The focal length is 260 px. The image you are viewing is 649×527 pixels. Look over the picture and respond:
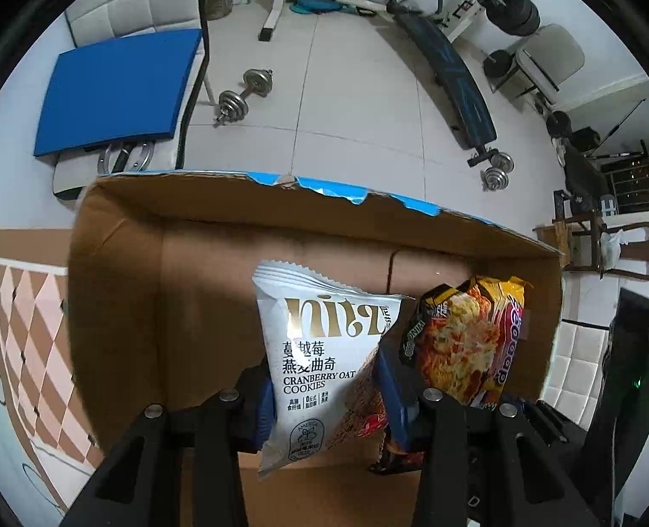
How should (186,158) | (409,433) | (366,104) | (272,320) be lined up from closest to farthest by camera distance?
(409,433)
(272,320)
(186,158)
(366,104)

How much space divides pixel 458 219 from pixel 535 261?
13.7cm

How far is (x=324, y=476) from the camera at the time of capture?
0.198 meters

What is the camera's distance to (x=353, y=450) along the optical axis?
0.720ft

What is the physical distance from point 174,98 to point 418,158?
1023 mm

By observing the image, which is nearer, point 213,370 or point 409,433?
point 409,433

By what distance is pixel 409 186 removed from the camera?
106.4 cm

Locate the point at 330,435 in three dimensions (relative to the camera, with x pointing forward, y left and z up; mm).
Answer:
(97, -2, -76)

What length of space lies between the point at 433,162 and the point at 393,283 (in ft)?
3.626

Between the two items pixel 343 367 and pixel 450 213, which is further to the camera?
pixel 450 213

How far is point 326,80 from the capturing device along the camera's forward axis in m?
0.999

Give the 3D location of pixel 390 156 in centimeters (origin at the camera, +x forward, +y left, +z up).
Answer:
(105.1, -28.5, 47.0)

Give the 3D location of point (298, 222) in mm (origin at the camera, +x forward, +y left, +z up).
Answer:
(180, 18, 29)

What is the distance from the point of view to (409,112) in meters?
1.090

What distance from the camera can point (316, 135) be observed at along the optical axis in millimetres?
977

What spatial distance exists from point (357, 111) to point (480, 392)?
3.875 feet

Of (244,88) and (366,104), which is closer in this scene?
(244,88)

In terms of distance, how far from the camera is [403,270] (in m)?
0.234

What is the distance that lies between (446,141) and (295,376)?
1.399m

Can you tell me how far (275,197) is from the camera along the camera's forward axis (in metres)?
0.120

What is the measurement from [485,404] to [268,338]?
0.491ft

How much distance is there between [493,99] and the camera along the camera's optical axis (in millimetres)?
1270

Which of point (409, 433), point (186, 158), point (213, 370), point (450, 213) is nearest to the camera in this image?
point (409, 433)
